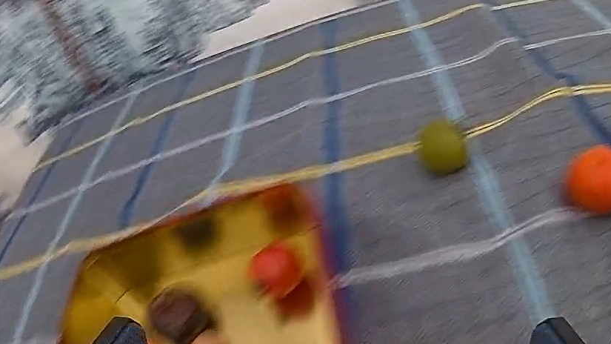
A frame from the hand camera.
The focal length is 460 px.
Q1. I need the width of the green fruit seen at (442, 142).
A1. About 0.033 m, judging by the image.

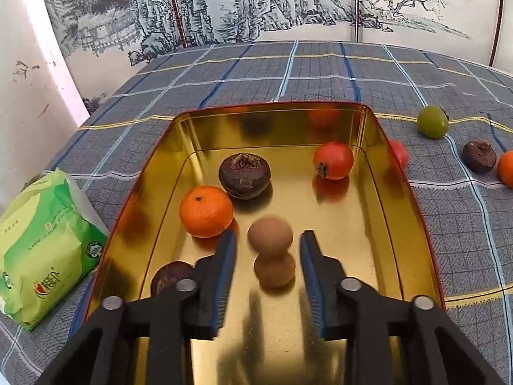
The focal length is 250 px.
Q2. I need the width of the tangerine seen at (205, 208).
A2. About 0.038 m, judging by the image.

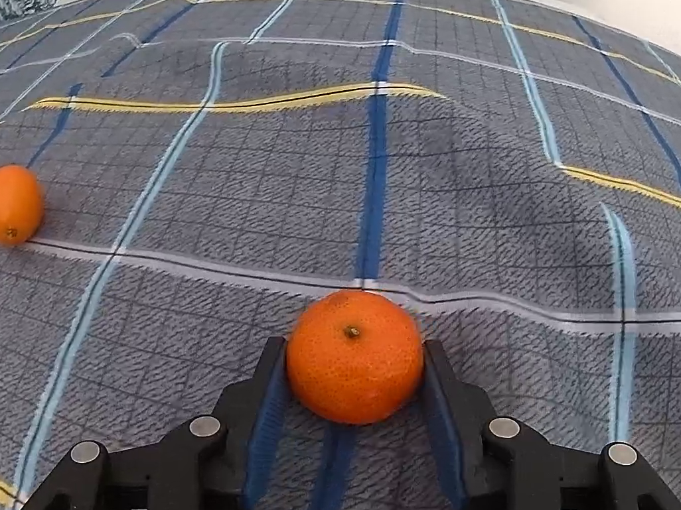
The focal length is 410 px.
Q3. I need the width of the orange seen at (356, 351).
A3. About 0.037 m, judging by the image.

